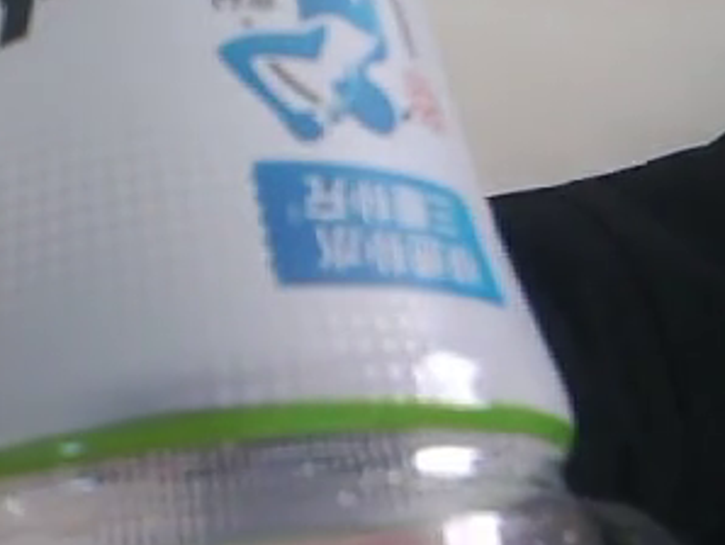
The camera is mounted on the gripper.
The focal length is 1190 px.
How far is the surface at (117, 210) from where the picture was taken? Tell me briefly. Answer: 3.4 inches from the camera.
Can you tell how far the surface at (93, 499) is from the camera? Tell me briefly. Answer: Estimated at 3.2 inches.
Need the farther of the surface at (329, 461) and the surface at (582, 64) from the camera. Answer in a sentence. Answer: The farther one is the surface at (582, 64).
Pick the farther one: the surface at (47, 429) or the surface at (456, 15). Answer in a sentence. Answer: The surface at (456, 15) is further.
